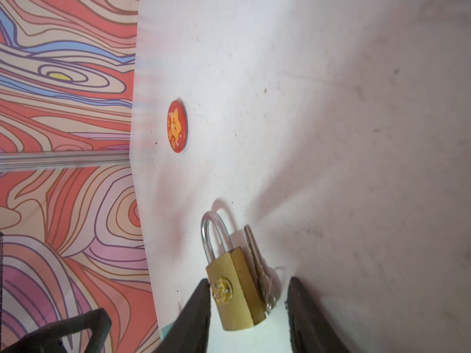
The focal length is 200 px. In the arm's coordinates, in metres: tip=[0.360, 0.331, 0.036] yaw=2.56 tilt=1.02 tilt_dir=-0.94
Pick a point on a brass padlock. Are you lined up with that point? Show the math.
Brass padlock: pixel (232, 286)
Spot straight below the gripper: (276, 272)
Gap right in the image ≈ -0.020 m
Gap up in the image ≈ -0.015 m
Image right, in the arm's axes = (cos(yaw), sin(yaw)) = (cos(2.56), sin(2.56)) = (-0.836, 0.549)
Image up, in the arm's axes = (-sin(yaw), cos(yaw)) = (-0.549, -0.836)
Move = gap right · image right + gap up · image up = -0.020 · (-0.836, 0.549) + (-0.015) · (-0.549, -0.836) = (0.025, 0.002) m
Target = tip + move = (0.360, 0.331) + (0.025, 0.002) = (0.385, 0.333) m
Distance to move = √(0.025² + 0.002²) = 0.025 m
Lined up (within 0.02 m)? 0.025 ≥ 0.02, so no
